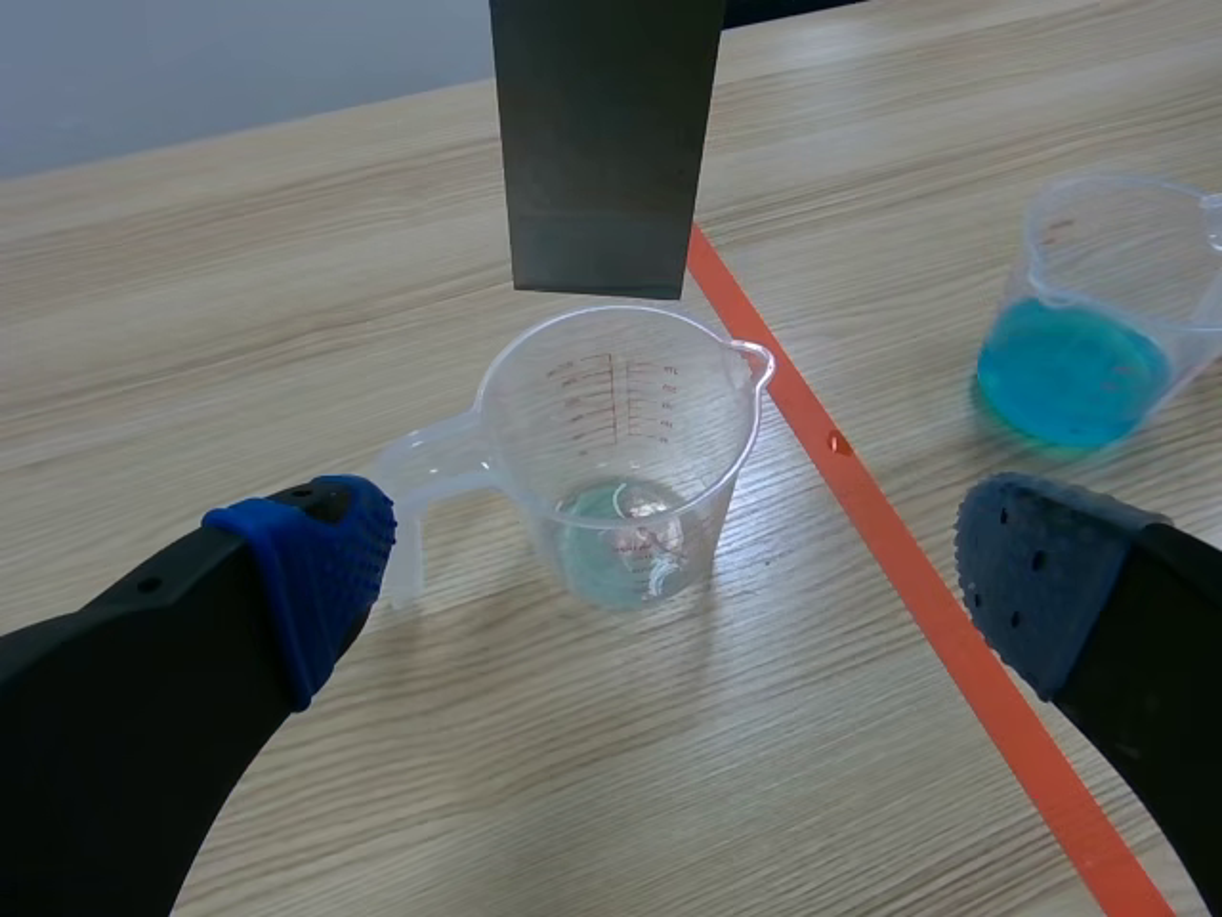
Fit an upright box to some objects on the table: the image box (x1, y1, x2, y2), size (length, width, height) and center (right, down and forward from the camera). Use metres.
- clear plastic measuring cup: [370, 306, 775, 608]; [0.137, 0.082, 0.087]; [-0.017, 0.004, 0.286] m

